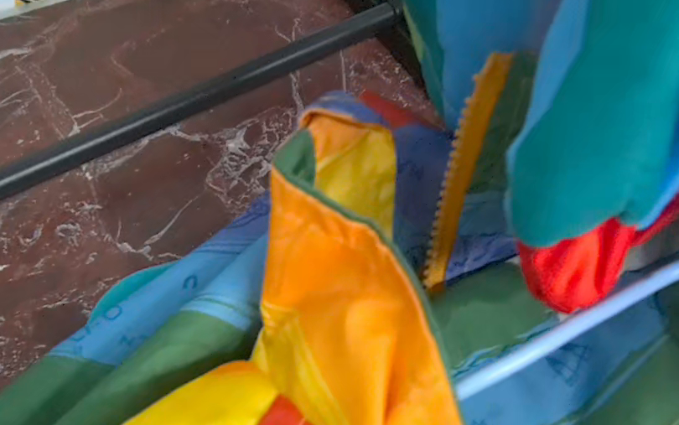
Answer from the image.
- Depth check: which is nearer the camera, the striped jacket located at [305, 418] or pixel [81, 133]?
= striped jacket located at [305, 418]
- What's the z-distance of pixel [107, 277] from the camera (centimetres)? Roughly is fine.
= 38
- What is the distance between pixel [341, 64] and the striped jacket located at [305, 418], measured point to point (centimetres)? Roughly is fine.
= 43
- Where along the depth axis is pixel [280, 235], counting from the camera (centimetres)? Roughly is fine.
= 12
